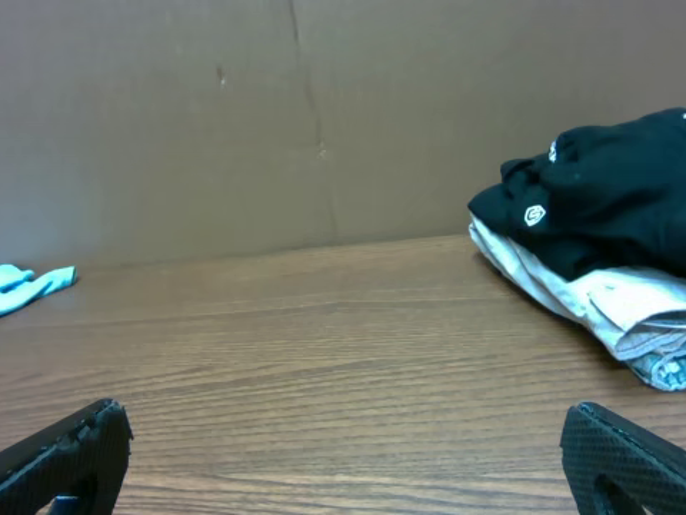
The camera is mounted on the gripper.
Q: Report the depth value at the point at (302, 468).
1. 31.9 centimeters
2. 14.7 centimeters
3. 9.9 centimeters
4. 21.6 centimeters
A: 1
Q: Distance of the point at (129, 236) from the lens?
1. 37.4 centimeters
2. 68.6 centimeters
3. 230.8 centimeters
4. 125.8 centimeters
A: 2
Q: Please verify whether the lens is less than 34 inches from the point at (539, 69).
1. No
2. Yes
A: 2
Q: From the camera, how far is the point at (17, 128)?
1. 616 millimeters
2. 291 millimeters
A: 1
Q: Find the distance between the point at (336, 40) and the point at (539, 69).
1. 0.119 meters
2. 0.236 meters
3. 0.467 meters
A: 2
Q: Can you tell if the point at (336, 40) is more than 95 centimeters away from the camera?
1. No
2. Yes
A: 1
